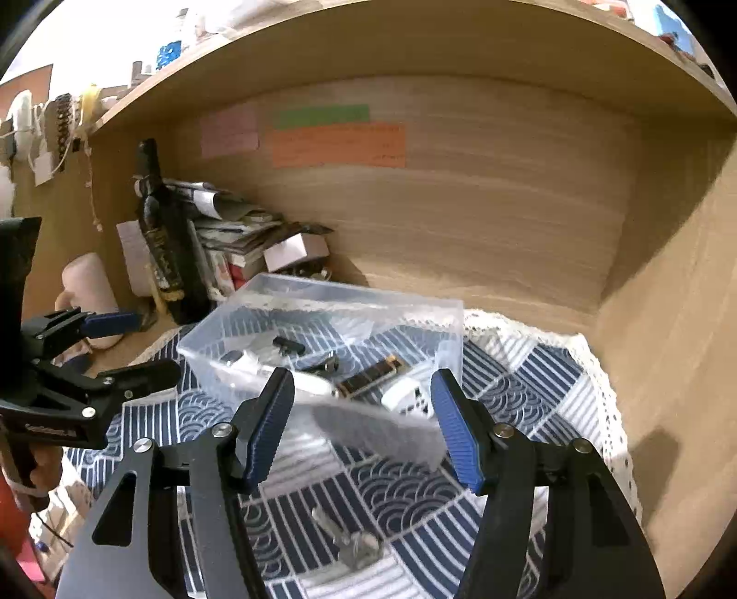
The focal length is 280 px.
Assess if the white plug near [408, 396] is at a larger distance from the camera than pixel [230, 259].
no
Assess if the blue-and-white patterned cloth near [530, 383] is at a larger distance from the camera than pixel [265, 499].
yes
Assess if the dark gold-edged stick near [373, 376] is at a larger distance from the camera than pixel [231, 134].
no
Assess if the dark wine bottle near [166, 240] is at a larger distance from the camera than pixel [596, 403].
yes
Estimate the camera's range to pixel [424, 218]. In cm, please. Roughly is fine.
36 cm
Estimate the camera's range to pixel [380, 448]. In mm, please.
215 mm
